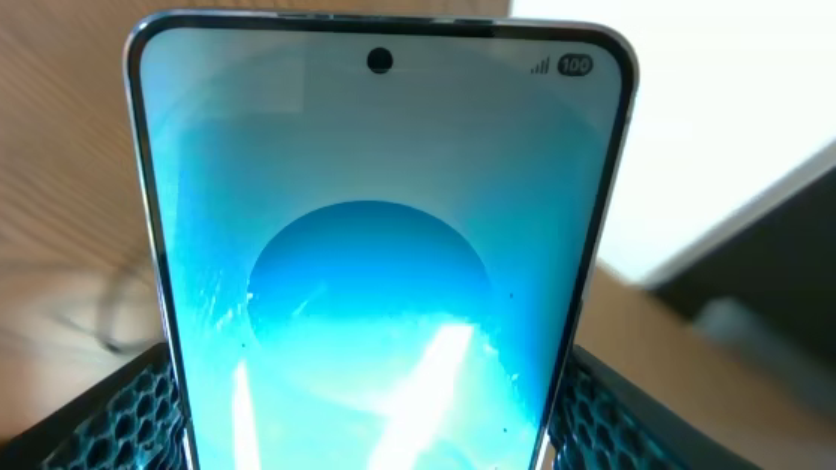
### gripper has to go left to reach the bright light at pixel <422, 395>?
no

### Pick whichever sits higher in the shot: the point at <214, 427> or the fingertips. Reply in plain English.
In the shot, the fingertips appear higher than the point at <214, 427>.

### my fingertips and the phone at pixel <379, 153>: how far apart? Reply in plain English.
Straight-line range from the fingertips to the phone at pixel <379, 153>: 47 mm.

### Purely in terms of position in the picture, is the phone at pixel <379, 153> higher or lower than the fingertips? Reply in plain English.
The phone at pixel <379, 153> is higher in the picture.

